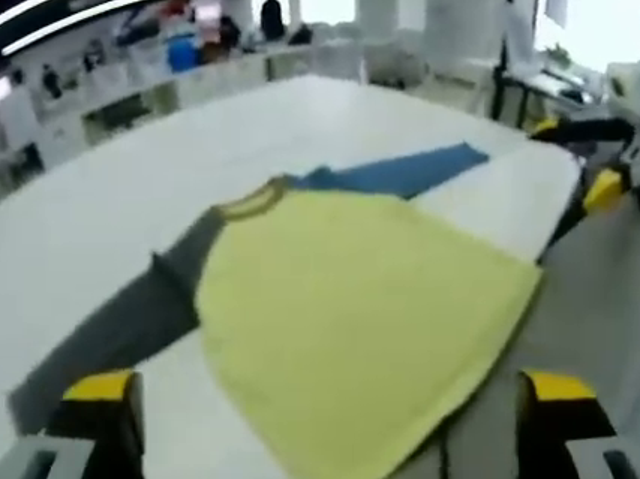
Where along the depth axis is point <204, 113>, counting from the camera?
0.98 m from the camera.

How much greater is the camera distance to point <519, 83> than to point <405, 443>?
It's 0.54 m deeper.

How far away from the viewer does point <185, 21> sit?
The camera is 4.51 m from point <185, 21>.

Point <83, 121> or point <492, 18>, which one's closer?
Should be point <83, 121>.

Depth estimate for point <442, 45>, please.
Depth: 3.95 m.

